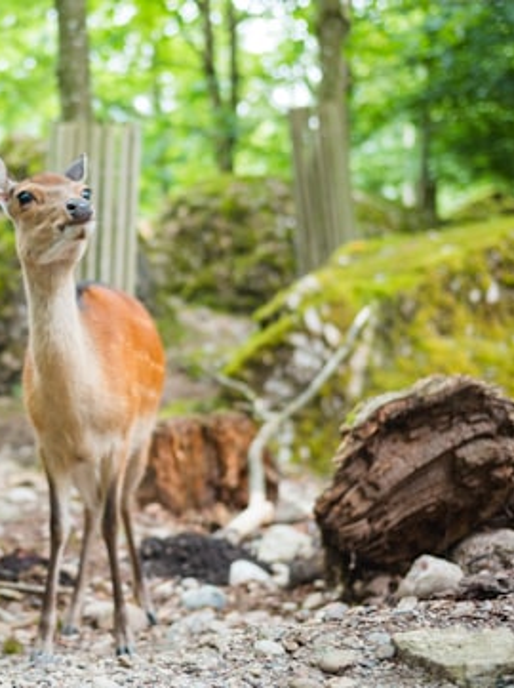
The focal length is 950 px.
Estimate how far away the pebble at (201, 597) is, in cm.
496.3
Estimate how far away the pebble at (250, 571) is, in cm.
525.8
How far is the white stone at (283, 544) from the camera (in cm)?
573.4
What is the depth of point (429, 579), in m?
3.84
